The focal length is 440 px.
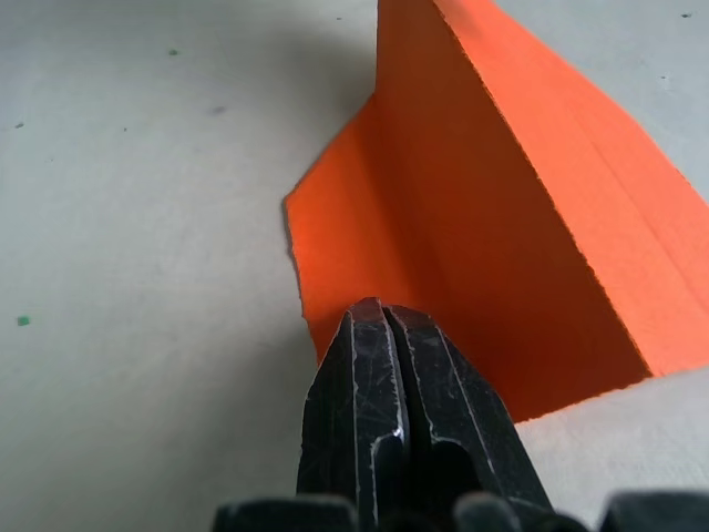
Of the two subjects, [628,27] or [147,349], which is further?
[628,27]

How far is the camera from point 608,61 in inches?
6.25

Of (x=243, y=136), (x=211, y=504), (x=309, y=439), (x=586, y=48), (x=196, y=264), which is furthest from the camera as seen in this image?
(x=586, y=48)

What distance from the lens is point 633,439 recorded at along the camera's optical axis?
0.321 feet

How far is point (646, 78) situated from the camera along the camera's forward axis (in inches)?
6.07

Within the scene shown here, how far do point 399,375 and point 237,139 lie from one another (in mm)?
101

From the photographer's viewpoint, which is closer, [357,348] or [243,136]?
[357,348]

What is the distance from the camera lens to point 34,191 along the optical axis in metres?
0.125

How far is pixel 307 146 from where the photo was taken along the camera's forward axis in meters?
0.138

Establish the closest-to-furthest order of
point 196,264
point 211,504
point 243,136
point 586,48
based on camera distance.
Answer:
point 211,504 → point 196,264 → point 243,136 → point 586,48

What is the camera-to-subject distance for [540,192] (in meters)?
0.071

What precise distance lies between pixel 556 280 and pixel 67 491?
10.3cm

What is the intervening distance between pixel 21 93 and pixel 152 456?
12.9 cm

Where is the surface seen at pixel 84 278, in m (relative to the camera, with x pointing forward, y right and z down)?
(0.113, -0.071, 0.004)

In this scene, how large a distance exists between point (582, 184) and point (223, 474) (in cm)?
9.1

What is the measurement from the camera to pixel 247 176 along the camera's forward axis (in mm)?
131

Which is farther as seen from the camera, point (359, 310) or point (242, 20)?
point (242, 20)

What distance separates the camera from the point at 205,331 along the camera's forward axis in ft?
0.352

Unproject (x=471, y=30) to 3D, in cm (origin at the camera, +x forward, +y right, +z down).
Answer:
(9.3, 2.5, -5.0)

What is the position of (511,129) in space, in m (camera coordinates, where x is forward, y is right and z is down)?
(0.077, 0.028, -0.024)

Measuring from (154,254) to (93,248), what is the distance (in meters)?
0.017

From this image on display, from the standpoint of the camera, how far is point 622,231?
73 millimetres

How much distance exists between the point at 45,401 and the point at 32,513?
0.022 m
